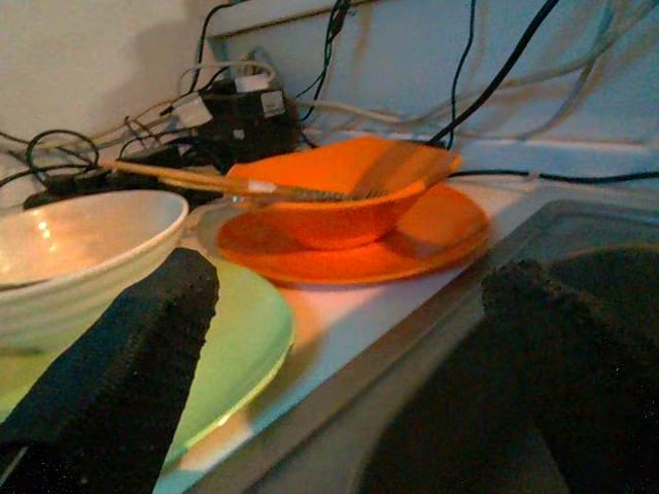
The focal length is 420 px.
The image puts pixel column 343, row 43 at a depth of 52.4 centimeters.
Between pixel column 453, row 265 and pixel column 54, row 172, the nearer to the camera turns out to be pixel column 453, row 265.
In terms of distance to the camera, between pixel column 92, row 275 and pixel column 553, row 416 the larger belongs to pixel column 92, row 275.
Measured from the camera, pixel column 105, row 236 is 28.0 centimeters away.
From the look of it, pixel column 526, row 337 is 8.5 centimeters from the camera.
Taking depth into account, pixel column 54, row 172 and pixel column 526, row 337 are 69.2 centimeters apart.
